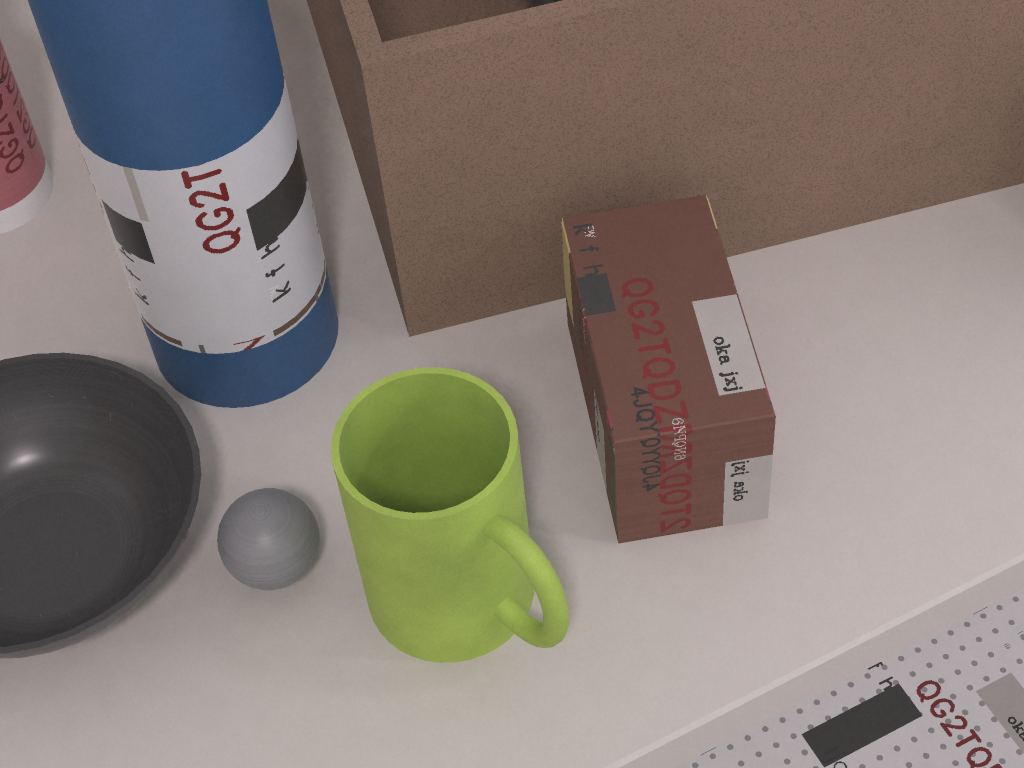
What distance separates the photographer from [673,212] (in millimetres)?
795

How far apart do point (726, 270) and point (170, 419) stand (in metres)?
0.246

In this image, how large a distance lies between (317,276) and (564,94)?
0.462 feet

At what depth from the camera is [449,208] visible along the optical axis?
0.800 m

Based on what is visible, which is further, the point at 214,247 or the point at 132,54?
the point at 214,247

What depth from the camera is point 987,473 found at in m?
0.791

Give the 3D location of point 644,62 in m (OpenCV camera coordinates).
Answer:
(0.055, -0.134, 0.764)

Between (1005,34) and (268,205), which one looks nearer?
(268,205)

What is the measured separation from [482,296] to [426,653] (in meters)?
0.184

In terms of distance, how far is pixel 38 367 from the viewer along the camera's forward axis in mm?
807

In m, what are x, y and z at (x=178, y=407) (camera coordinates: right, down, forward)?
(-0.142, 0.010, 0.782)

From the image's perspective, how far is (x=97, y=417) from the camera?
81.3cm

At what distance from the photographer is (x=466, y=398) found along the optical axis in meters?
0.716

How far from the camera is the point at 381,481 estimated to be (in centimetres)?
74.8

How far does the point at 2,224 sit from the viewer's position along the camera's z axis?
0.914 metres

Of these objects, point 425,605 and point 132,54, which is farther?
point 425,605

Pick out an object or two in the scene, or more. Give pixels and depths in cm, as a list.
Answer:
- box [667, 369]: 74.3 cm

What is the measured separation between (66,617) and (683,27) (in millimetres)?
357
